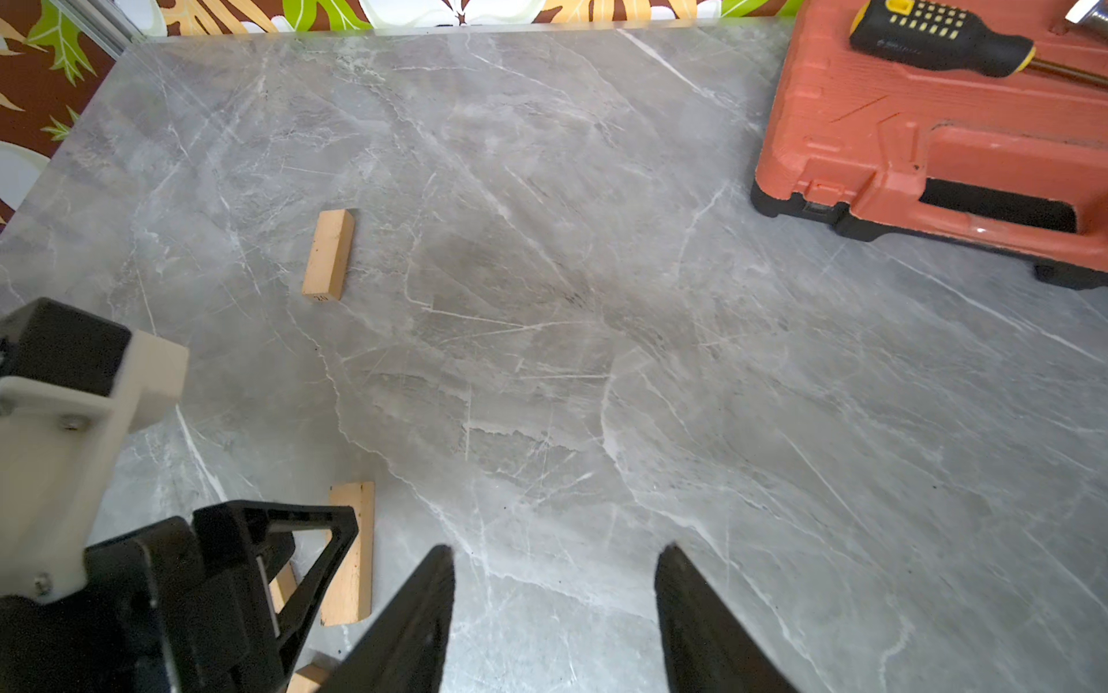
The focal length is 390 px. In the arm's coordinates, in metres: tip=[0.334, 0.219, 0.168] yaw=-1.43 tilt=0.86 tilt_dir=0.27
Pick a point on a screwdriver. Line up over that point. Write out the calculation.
Screwdriver: pixel (921, 34)
Going straight down, the gripper lands at: (590, 536)
Gap right in the image ~ 0.210 m
Gap up in the image ~ 0.263 m
Image right, in the arm's axes = (cos(yaw), sin(yaw)) = (cos(-1.43), sin(-1.43)) = (0.140, -0.990)
Image up, in the arm's axes = (-sin(yaw), cos(yaw)) = (0.990, 0.140)
Move = gap right * image right + gap up * image up = 0.210 * (0.140, -0.990) + 0.263 * (0.990, 0.140) = (0.290, -0.171) m
Target = tip + move = (0.334, 0.219) + (0.290, -0.171) = (0.624, 0.048) m
Distance to move = sqrt(0.290**2 + (-0.171)**2) = 0.337 m
Already lined up (within 0.02 m)? 0.337 >= 0.02, so no
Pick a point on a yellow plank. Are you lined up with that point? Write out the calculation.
Yellow plank: pixel (325, 275)
Going straight down, the gripper lands at: (590, 536)
Gap right in the image ~ -0.207 m
Gap up in the image ~ 0.175 m
Image right, in the arm's axes = (cos(yaw), sin(yaw)) = (cos(-1.43), sin(-1.43)) = (0.140, -0.990)
Image up, in the arm's axes = (-sin(yaw), cos(yaw)) = (0.990, 0.140)
Move = gap right * image right + gap up * image up = -0.207 * (0.140, -0.990) + 0.175 * (0.990, 0.140) = (0.144, 0.229) m
Target = tip + move = (0.334, 0.219) + (0.144, 0.229) = (0.478, 0.448) m
Distance to move = sqrt(0.144**2 + 0.229**2) = 0.271 m
Lined up (within 0.02 m)? 0.271 >= 0.02, so no
